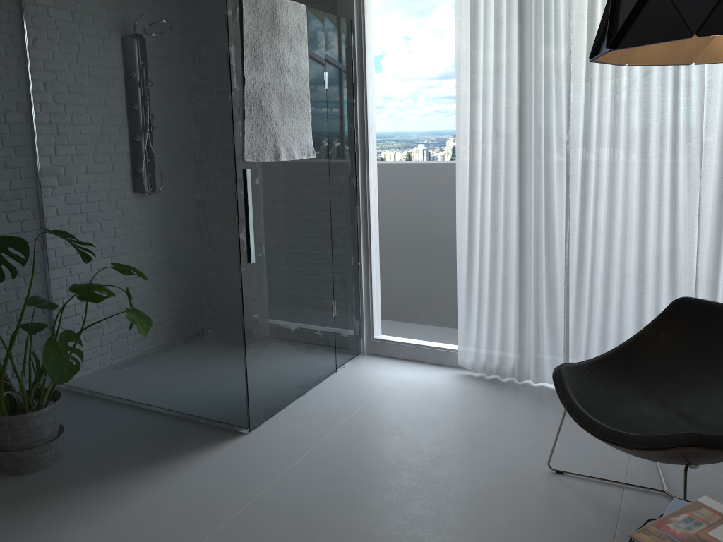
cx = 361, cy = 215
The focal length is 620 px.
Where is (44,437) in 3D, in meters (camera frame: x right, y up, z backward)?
(-1.39, -0.97, -2.73)

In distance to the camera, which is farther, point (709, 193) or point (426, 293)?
point (426, 293)

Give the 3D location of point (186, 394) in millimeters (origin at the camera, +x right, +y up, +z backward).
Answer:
(-889, -910, -3174)

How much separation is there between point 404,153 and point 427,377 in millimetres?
1339

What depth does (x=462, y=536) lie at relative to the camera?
220 centimetres

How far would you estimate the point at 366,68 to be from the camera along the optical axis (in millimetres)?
3802

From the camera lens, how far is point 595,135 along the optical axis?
3204 mm

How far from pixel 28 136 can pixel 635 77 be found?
3.22 m

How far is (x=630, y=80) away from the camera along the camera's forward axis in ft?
10.0

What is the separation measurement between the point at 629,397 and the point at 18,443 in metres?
2.57

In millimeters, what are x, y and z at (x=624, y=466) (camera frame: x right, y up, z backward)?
(1106, -1055, -2622)

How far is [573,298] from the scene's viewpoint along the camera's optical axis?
3.34 meters

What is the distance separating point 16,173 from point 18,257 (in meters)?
0.71

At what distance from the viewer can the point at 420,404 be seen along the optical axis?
3278 millimetres

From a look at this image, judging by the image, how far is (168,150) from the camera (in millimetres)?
3019

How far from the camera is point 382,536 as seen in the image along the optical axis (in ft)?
7.26

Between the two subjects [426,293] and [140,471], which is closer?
[140,471]

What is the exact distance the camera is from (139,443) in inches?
116

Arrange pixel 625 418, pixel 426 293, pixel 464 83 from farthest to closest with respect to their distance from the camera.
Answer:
pixel 426 293, pixel 464 83, pixel 625 418

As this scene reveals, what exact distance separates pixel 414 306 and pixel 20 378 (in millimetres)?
2188

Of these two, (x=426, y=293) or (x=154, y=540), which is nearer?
(x=154, y=540)

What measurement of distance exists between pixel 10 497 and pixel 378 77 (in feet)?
9.26

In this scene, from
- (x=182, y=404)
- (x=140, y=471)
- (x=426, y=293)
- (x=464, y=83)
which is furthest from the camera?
(x=426, y=293)
